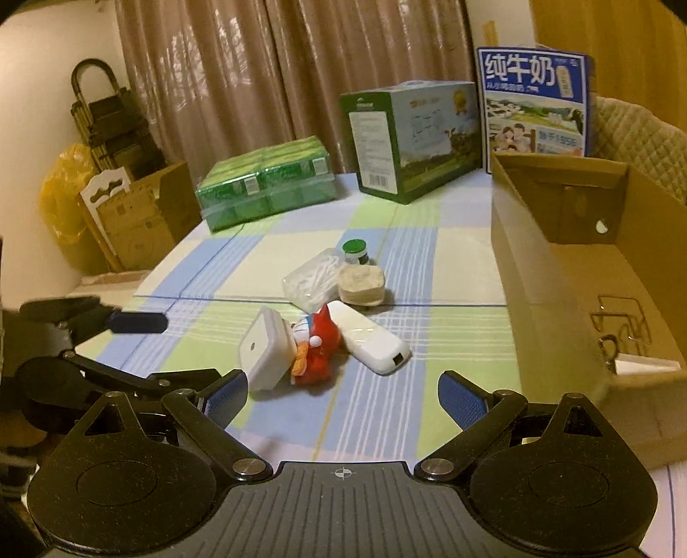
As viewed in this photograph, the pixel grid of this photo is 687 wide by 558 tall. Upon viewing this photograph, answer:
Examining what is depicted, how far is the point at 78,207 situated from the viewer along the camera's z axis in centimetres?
107.8

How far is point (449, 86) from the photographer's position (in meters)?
0.492

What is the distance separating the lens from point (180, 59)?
1227 mm

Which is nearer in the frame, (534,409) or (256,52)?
(534,409)

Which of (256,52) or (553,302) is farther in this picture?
(256,52)

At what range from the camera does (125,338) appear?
0.392 m

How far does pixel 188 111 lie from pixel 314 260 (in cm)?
166.8

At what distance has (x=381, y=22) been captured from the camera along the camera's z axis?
103.0cm

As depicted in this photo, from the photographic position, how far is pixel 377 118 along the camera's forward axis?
471mm

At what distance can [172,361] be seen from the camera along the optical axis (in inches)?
13.41

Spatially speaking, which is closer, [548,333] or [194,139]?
[548,333]

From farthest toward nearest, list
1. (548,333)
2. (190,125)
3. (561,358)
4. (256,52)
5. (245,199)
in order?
1. (190,125)
2. (256,52)
3. (245,199)
4. (548,333)
5. (561,358)

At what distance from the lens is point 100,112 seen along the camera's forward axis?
3.983ft

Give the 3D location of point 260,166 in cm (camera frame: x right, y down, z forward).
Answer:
(-16.0, -25.3, 57.5)

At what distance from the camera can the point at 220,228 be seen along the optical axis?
0.604 m

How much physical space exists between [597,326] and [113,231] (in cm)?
158.2

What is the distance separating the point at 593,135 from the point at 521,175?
0.254 m

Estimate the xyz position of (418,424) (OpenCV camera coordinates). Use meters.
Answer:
(0.059, 0.100, 0.234)

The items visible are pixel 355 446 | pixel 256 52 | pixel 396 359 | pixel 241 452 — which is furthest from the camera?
pixel 256 52

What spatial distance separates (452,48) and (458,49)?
0.030 metres

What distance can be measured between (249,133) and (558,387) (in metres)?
1.742

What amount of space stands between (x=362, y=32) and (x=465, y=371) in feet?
4.841

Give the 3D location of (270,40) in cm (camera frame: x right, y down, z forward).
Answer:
(-34.4, -120.7, 112.7)
